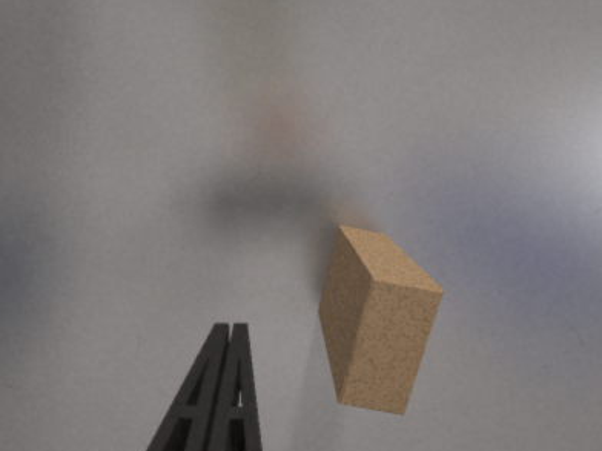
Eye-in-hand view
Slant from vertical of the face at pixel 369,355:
90°
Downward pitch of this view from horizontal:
77°
